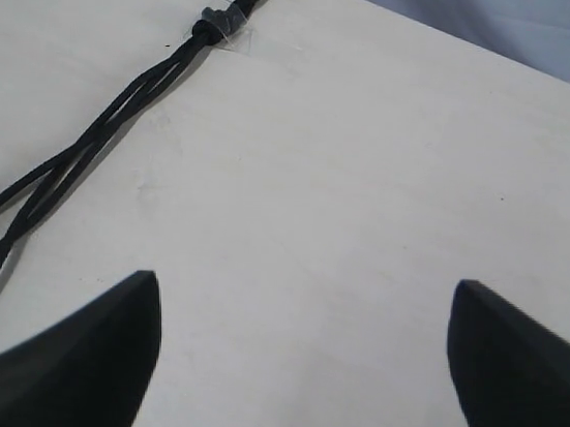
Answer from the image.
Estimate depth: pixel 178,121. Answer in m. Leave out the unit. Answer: 0.395
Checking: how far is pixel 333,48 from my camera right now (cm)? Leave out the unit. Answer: 45.2
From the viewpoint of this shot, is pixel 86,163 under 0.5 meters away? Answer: Yes
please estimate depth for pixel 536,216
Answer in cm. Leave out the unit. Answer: 38.8
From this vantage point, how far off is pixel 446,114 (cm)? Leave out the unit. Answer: 42.8
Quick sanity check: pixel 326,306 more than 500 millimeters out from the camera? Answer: No
